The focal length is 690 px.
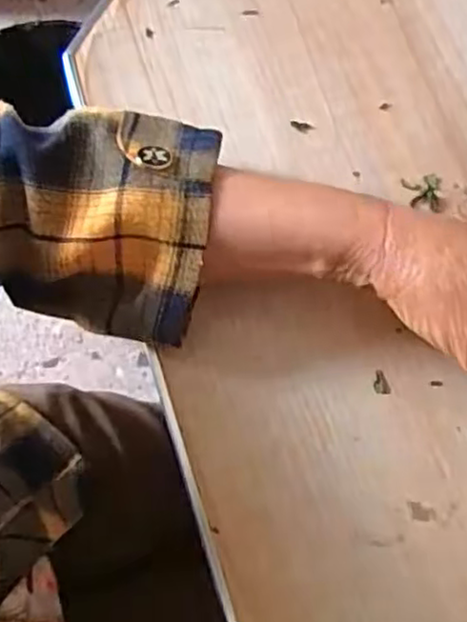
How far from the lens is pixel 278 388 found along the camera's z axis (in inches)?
12.56

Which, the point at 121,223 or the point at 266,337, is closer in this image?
the point at 121,223

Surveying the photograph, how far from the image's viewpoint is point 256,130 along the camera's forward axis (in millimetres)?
361

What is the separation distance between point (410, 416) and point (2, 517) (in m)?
0.249

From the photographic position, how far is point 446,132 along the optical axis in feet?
1.184

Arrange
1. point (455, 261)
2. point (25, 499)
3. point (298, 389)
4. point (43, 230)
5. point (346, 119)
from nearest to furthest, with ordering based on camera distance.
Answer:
point (455, 261) → point (43, 230) → point (298, 389) → point (346, 119) → point (25, 499)

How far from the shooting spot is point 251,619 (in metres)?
0.299

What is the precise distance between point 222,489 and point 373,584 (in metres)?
0.074

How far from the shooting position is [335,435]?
1.039 feet

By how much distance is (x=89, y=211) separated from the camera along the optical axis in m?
0.288

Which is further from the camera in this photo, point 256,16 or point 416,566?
point 256,16

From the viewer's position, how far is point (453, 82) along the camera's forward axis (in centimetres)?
36.9

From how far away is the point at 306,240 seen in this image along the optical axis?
10.83 inches

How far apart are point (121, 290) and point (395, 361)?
132 mm

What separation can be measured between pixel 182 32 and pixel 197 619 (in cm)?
43.7

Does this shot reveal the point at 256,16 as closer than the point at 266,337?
No

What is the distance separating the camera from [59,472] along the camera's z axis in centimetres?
49.0

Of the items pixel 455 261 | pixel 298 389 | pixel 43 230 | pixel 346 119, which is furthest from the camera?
pixel 346 119

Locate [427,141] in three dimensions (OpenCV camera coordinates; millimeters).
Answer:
(104, -91, 360)

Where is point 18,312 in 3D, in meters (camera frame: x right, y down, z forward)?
(-0.346, 0.000, 1.108)

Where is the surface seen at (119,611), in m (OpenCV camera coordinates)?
(-0.089, 0.232, 0.556)

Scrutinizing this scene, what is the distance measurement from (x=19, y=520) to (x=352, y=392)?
0.230 meters
